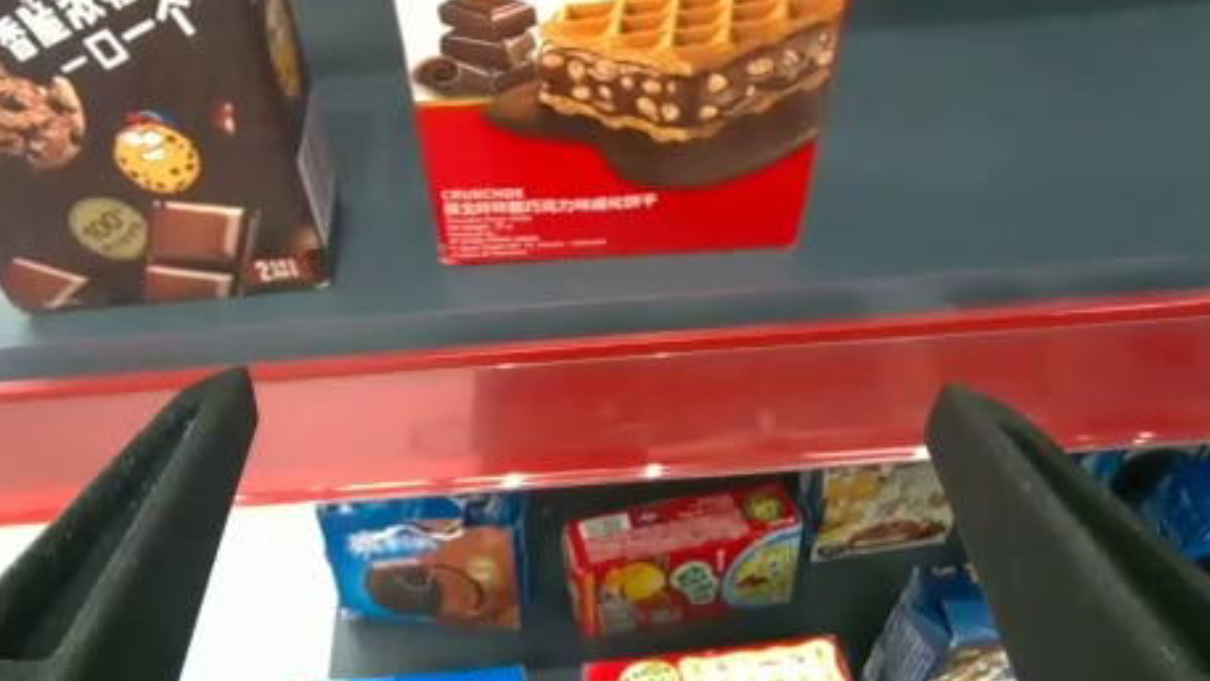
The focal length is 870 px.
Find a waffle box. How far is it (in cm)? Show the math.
Pixel: (618, 86)
Endpoints: (419, 116), (822, 116)
Size in the image = 822 − 419 = 403 px
Actual size ≈ 8.4 cm
Depth = focal length × actual size / size in the image = 870 × 8.4 / 403 = 18.1 cm
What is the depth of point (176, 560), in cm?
9.9
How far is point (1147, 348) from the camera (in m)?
0.20
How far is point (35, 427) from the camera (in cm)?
20.4
